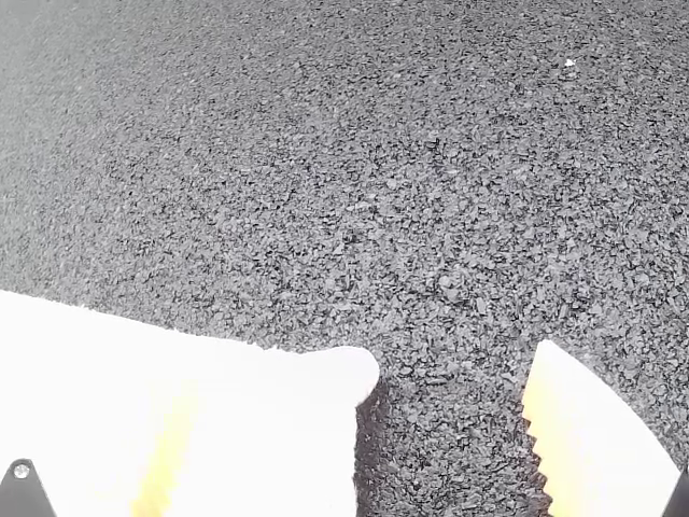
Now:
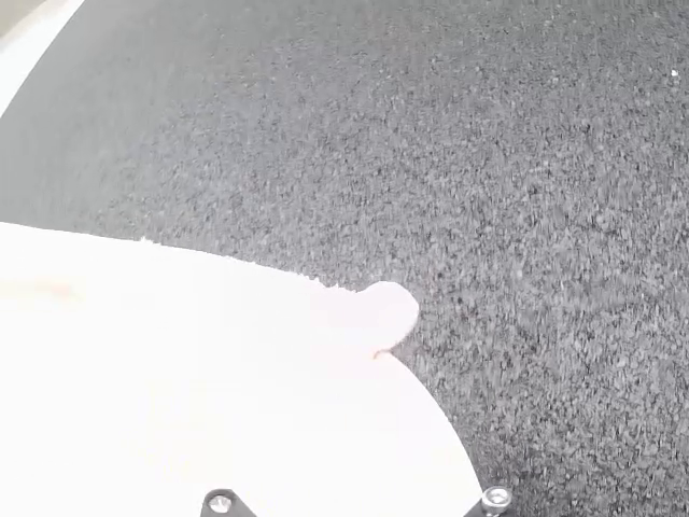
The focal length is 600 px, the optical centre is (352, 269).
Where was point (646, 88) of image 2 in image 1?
[527, 85]
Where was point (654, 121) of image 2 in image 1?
[535, 131]
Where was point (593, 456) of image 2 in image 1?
out of view
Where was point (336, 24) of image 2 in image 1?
[151, 19]
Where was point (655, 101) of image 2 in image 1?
[538, 103]
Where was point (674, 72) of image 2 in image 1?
[569, 62]
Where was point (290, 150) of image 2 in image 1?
[77, 179]
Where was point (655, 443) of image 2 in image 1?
out of view
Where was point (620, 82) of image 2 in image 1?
[489, 77]
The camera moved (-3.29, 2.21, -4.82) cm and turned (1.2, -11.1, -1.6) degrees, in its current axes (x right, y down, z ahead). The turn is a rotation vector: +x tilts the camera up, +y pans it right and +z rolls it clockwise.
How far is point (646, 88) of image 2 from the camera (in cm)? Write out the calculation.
In image 1: (527, 85)
Lens distortion: too large to triangulate
Estimated depth: about 18.3 cm
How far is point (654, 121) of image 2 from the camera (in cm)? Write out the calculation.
In image 1: (535, 131)
Lens distortion: too large to triangulate
Estimated depth: about 17.6 cm
